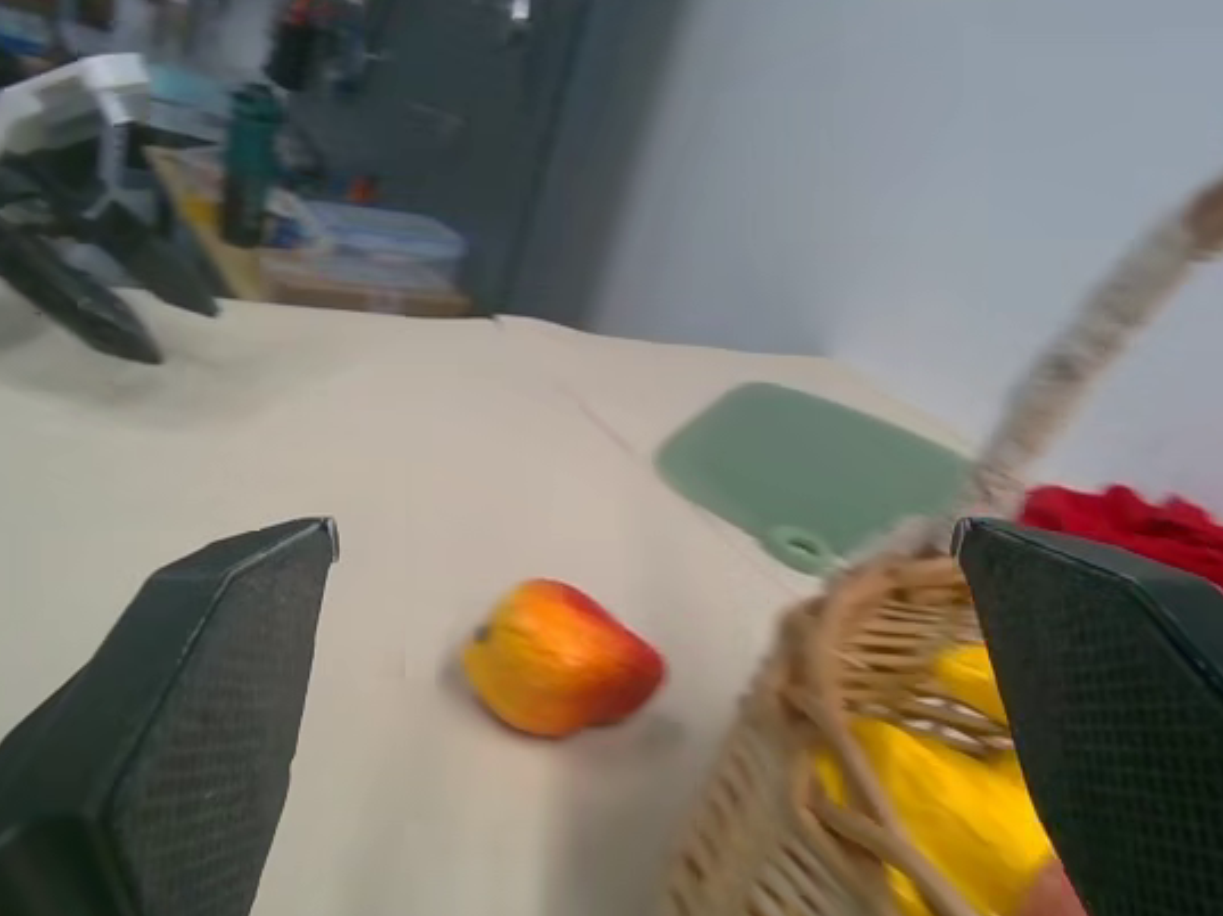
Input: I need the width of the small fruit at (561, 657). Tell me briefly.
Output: Best guess: 6 cm.
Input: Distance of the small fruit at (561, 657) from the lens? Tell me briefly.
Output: Approximately 30 cm.
